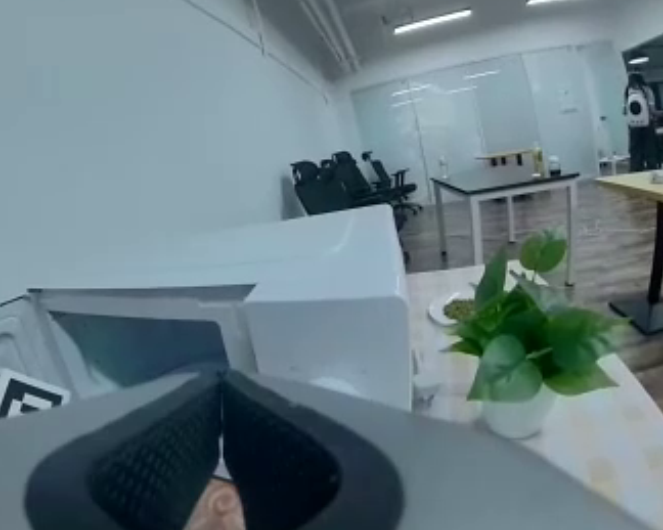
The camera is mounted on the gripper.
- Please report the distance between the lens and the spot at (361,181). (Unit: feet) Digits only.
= 14.4
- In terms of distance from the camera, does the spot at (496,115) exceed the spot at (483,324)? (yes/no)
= yes
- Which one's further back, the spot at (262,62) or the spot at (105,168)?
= spot at (262,62)
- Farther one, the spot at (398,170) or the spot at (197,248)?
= spot at (398,170)
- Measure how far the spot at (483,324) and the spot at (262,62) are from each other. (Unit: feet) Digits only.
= 8.0
